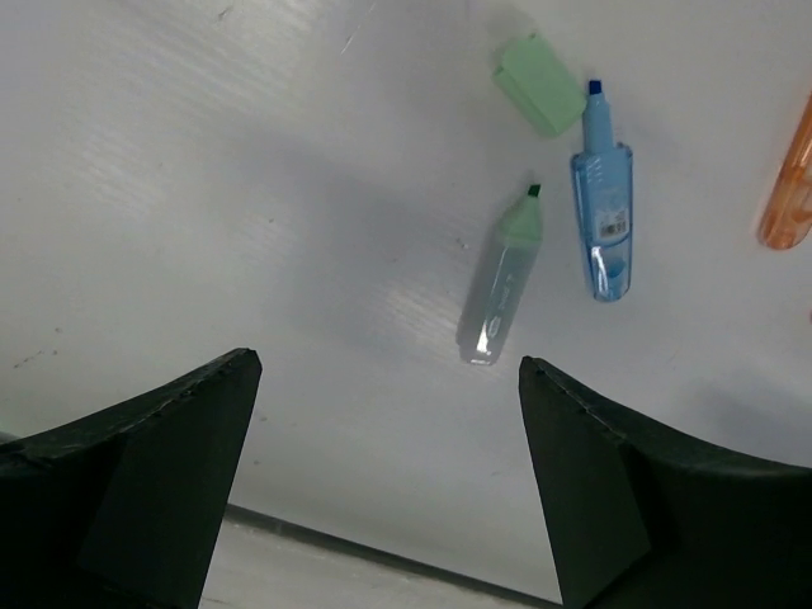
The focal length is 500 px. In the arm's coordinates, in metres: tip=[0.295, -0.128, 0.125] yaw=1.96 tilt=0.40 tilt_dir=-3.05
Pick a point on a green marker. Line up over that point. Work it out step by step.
Green marker: at (509, 259)
Where the gripper would land: (367, 232)
Offset right in the picture ≈ 0.070 m
Offset up in the picture ≈ -0.011 m
Picture right, in the arm's axes = (cos(yaw), sin(yaw)) = (cos(1.96), sin(1.96)) = (-0.379, 0.925)
Picture up, in the arm's axes = (-sin(yaw), cos(yaw)) = (-0.925, -0.379)
Move = offset right * picture right + offset up * picture up = 0.070 * (-0.379, 0.925) + (-0.011) * (-0.925, -0.379) = (-0.016, 0.069) m
New position = tip + move = (0.295, -0.128) + (-0.016, 0.069) = (0.279, -0.059) m
Distance to move = sqrt((-0.016)^2 + 0.069^2) = 0.071 m
Lined up before the move (within 0.02 m)? 0.071 >= 0.02, so no
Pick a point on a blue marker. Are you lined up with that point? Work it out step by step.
Blue marker: at (602, 168)
Where the gripper would land: (367, 232)
Offset right in the picture ≈ 0.109 m
Offset up in the picture ≈ 0.033 m
Picture right, in the arm's axes = (cos(yaw), sin(yaw)) = (cos(1.96), sin(1.96)) = (-0.379, 0.925)
Picture up, in the arm's axes = (-sin(yaw), cos(yaw)) = (-0.925, -0.379)
Move = offset right * picture right + offset up * picture up = 0.109 * (-0.379, 0.925) + 0.033 * (-0.925, -0.379) = (-0.072, 0.088) m
New position = tip + move = (0.295, -0.128) + (-0.072, 0.088) = (0.223, -0.040) m
Distance to move = sqrt((-0.072)^2 + 0.088^2) = 0.114 m
Lined up (within 0.02 m)? 0.114 >= 0.02, so no
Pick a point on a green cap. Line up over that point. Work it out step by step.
Green cap: at (530, 75)
Where the gripper would land: (367, 232)
Offset right in the picture ≈ 0.070 m
Offset up in the picture ≈ 0.073 m
Picture right, in the arm's axes = (cos(yaw), sin(yaw)) = (cos(1.96), sin(1.96)) = (-0.379, 0.925)
Picture up, in the arm's axes = (-sin(yaw), cos(yaw)) = (-0.925, -0.379)
Move = offset right * picture right + offset up * picture up = 0.070 * (-0.379, 0.925) + 0.073 * (-0.925, -0.379) = (-0.094, 0.037) m
New position = tip + move = (0.295, -0.128) + (-0.094, 0.037) = (0.201, -0.091) m
Distance to move = sqrt((-0.094)^2 + 0.037^2) = 0.101 m
Lined up before the move (within 0.02 m)? 0.101 >= 0.02, so no
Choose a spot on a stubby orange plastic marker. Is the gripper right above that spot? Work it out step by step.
Stubby orange plastic marker: at (784, 227)
Where the gripper would land: (367, 232)
Offset right in the picture ≈ 0.217 m
Offset up in the picture ≈ 0.001 m
Picture right, in the arm's axes = (cos(yaw), sin(yaw)) = (cos(1.96), sin(1.96)) = (-0.379, 0.925)
Picture up, in the arm's axes = (-sin(yaw), cos(yaw)) = (-0.925, -0.379)
Move = offset right * picture right + offset up * picture up = 0.217 * (-0.379, 0.925) + 0.001 * (-0.925, -0.379) = (-0.083, 0.200) m
New position = tip + move = (0.295, -0.128) + (-0.083, 0.200) = (0.212, 0.072) m
Distance to move = sqrt((-0.083)^2 + 0.200^2) = 0.217 m
Lined up (within 0.02 m)? 0.217 >= 0.02, so no
